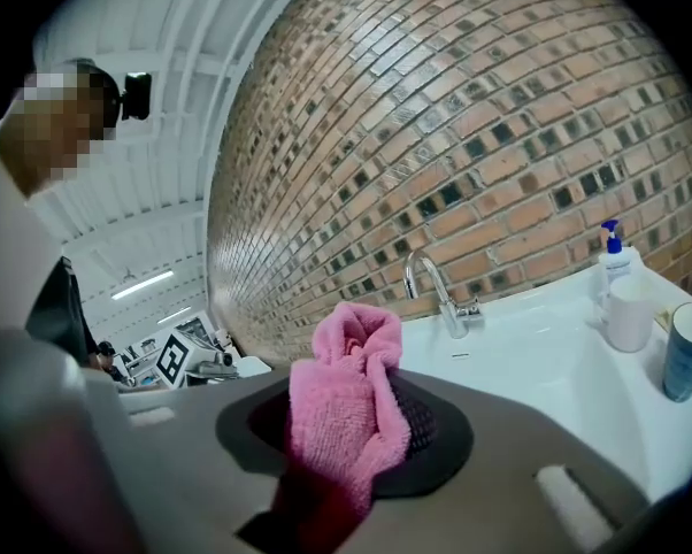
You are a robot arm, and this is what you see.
Operator: the depth at the faucet at column 441, row 294? Reply in plain English.
Robot: It's about 0.393 metres away.
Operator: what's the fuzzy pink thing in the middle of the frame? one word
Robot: Cloth
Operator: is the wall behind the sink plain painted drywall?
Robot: No, it's a brick-patterned wall.
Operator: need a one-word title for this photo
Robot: Washroom
